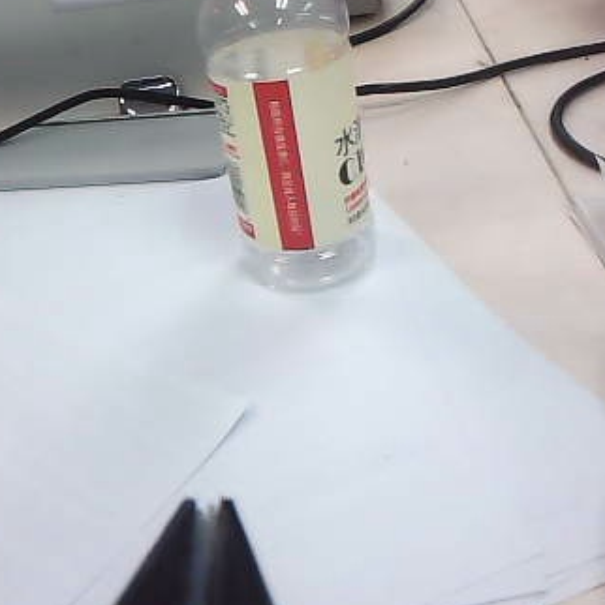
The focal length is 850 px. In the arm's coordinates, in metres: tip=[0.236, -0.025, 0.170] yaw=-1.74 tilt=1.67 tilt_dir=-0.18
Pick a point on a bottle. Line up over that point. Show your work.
Bottle: pixel (279, 68)
Where the gripper would land: below the picture
Gap right in the picture ≈ -0.006 m
Gap up in the picture ≈ 0.261 m
Picture right, in the arm's axes = (cos(yaw), sin(yaw)) = (cos(-1.74), sin(-1.74)) = (-0.168, -0.986)
Picture up, in the arm's axes = (-sin(yaw), cos(yaw)) = (0.986, -0.168)
Move = gap right * picture right + gap up * picture up = -0.006 * (-0.168, -0.986) + 0.261 * (0.986, -0.168) = (0.258, -0.038) m
Goal = tip + move = (0.236, -0.025) + (0.258, -0.038) = (0.494, -0.063) m
Distance to move = sqrt(0.258^2 + (-0.038)^2) = 0.261 m
Already lined up (within 0.02 m)? 0.261 >= 0.02, so no
